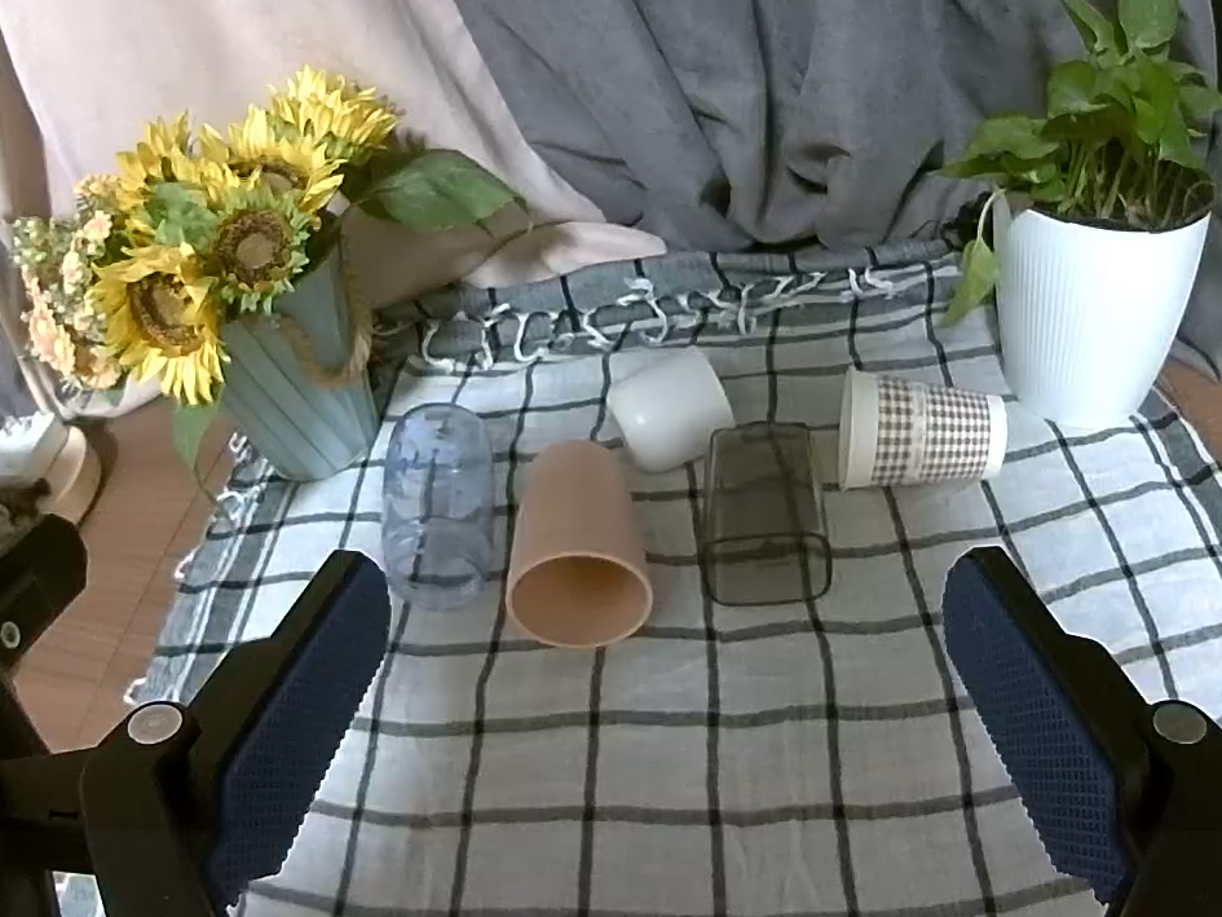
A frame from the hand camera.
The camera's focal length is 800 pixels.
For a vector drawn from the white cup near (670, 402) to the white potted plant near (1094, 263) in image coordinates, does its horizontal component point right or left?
right
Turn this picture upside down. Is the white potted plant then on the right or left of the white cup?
left
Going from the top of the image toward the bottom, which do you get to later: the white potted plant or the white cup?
the white cup
